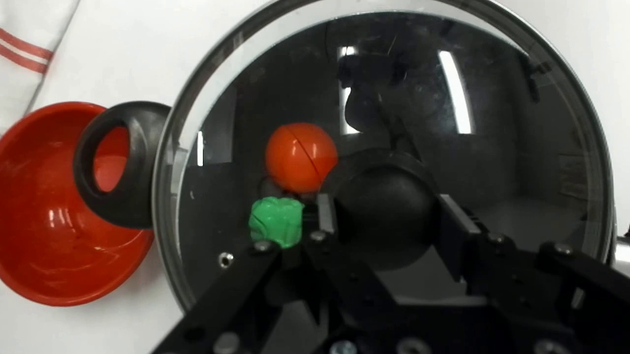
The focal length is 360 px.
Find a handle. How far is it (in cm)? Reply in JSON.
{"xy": [121, 205], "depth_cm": 22.8}
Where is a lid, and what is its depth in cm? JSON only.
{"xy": [340, 81], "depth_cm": 20.8}
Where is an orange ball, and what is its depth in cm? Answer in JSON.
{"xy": [300, 154], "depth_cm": 21.2}
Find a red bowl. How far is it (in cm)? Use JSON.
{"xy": [71, 256], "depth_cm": 32.4}
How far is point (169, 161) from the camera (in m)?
0.213
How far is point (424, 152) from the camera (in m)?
0.210
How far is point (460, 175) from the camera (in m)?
0.210
